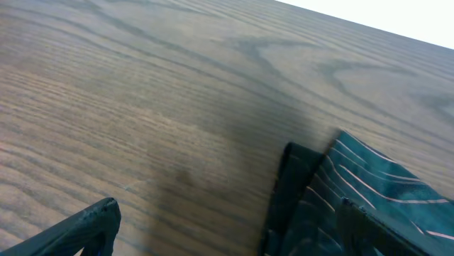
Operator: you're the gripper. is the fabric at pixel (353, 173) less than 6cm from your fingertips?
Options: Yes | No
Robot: No
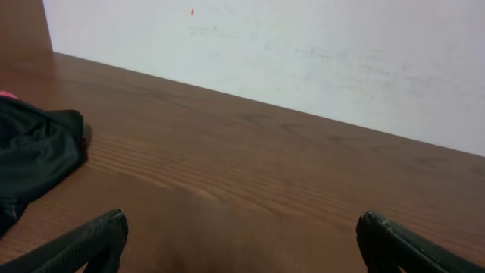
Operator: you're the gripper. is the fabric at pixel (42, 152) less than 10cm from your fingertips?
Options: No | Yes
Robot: No
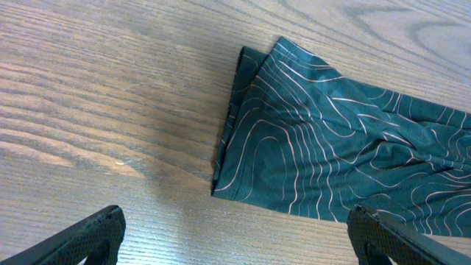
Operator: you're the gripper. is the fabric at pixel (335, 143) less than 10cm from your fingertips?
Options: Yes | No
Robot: No
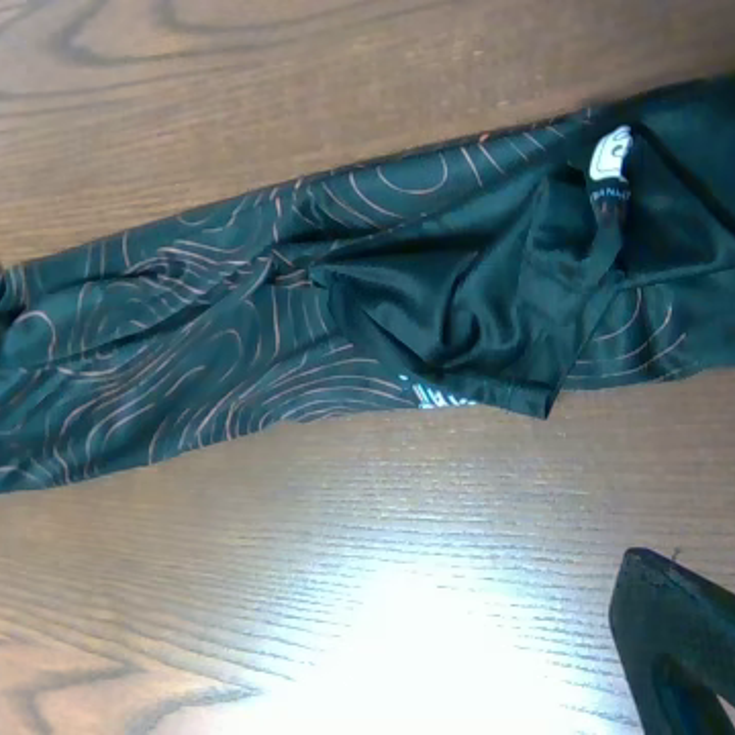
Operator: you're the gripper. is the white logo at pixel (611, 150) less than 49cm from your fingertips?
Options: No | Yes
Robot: Yes
